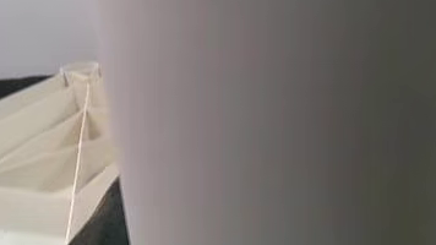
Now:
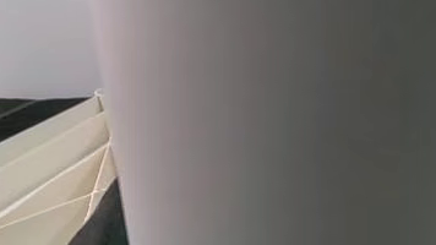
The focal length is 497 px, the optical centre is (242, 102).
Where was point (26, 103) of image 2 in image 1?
out of view
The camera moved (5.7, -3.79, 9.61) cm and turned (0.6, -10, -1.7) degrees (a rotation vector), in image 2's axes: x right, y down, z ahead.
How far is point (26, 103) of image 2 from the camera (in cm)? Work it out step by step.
Match in image 1: out of view, so can't triangulate
Depth by eye: about 76.5 cm
